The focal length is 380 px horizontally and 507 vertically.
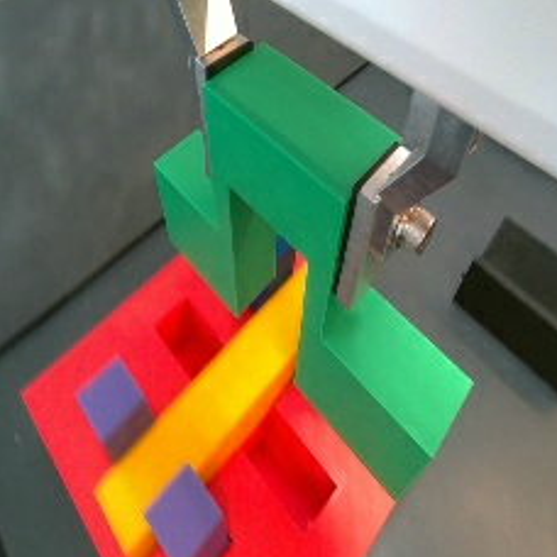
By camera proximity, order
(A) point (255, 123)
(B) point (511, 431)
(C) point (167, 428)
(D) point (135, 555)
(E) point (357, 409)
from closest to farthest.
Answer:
(A) point (255, 123) < (E) point (357, 409) < (D) point (135, 555) < (C) point (167, 428) < (B) point (511, 431)

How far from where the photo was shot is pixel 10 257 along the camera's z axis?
0.345 m

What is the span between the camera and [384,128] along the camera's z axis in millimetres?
131

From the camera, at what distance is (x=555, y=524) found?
12.02 inches

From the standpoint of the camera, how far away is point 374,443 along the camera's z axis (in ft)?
0.541

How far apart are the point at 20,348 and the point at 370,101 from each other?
503mm

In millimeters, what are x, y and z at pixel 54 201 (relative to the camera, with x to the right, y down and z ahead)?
(-219, -57, 365)

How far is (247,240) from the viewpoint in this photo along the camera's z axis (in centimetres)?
19.1

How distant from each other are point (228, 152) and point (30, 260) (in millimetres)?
300

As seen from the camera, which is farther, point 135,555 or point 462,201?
point 462,201

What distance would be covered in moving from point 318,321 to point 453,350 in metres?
0.272

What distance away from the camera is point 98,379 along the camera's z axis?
0.733 feet

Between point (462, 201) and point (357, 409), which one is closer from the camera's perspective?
point (357, 409)

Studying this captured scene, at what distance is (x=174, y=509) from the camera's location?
0.193m

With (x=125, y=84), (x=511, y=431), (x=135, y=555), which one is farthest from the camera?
(x=125, y=84)

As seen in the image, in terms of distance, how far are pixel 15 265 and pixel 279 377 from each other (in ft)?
0.878

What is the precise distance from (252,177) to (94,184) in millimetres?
303

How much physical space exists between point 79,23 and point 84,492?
0.333 m

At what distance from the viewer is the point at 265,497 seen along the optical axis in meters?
0.251

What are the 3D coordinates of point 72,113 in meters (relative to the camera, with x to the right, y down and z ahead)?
(-0.205, -0.123, 0.372)

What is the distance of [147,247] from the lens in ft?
1.370

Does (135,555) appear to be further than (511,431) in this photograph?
No

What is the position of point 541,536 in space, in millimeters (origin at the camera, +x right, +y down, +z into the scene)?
(204, 151, 300)
